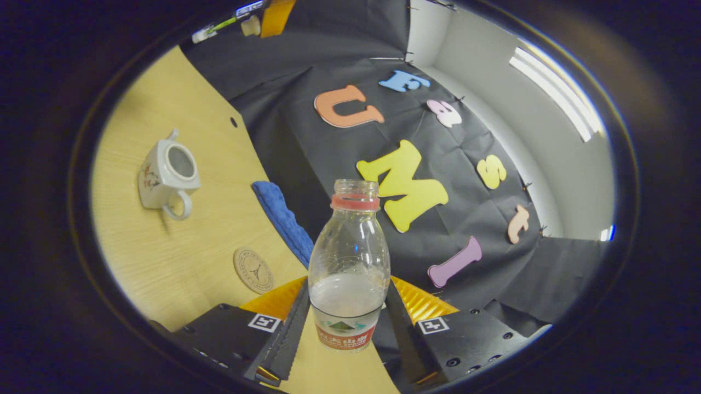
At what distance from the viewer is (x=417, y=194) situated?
2.360 ft

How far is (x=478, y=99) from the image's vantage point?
931 mm

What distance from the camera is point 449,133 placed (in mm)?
820

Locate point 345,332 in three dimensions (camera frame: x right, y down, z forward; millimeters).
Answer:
(-5, 125, 106)

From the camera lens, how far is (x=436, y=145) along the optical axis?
30.98 inches

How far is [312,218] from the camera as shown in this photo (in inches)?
26.48

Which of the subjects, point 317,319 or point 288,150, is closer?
point 317,319

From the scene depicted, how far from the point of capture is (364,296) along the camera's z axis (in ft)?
0.342

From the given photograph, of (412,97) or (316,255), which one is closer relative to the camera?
(316,255)

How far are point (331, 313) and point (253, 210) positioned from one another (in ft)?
1.368

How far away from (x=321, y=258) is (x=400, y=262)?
2.088 feet

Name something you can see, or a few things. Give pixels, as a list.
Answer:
- water bottle (349, 262)
- teapot (164, 174)

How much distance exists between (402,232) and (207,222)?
0.655 meters

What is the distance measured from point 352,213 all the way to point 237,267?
10.38 inches

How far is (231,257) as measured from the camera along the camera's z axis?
236 millimetres

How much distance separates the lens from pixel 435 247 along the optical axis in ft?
2.176

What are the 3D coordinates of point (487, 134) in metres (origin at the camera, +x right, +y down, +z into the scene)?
(0.917, -0.511, 0.840)

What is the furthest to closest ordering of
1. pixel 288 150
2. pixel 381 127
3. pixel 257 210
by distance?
pixel 381 127 → pixel 288 150 → pixel 257 210
